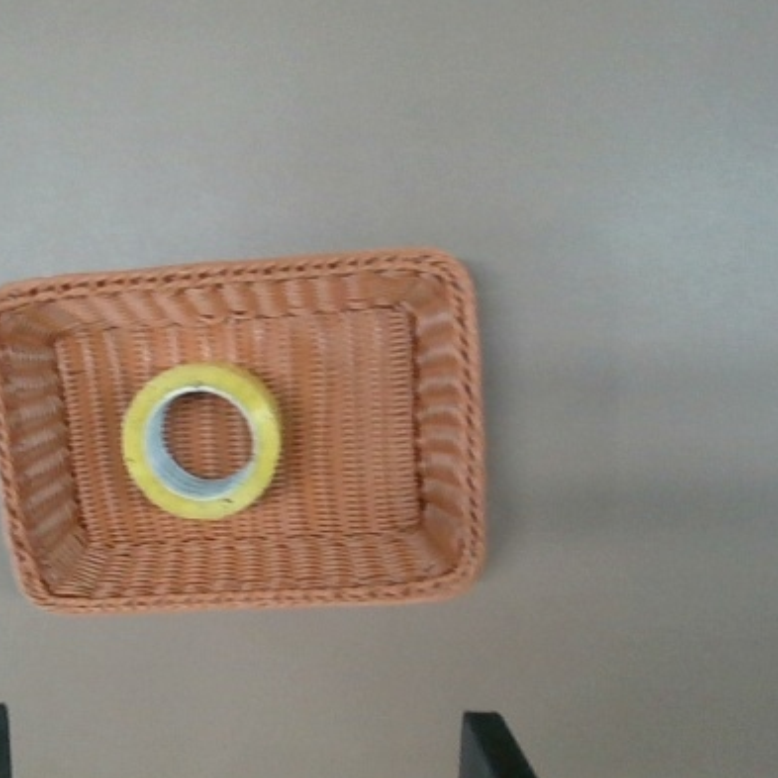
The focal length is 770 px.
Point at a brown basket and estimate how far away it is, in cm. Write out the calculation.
Position in the image: (361, 341)
Edge pixels: (224, 263), (242, 605)
Size in the image = sqrt((242 - 224)^2 + (605 - 263)^2) = 342 px
Actual size ≈ 24.4 cm
Distance from the camera = focal length * actual size / size in the image = 770 * 24.4 / 342 = 54.9 cm
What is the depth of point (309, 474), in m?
0.598
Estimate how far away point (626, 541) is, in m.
0.594
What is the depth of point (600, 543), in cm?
59.6
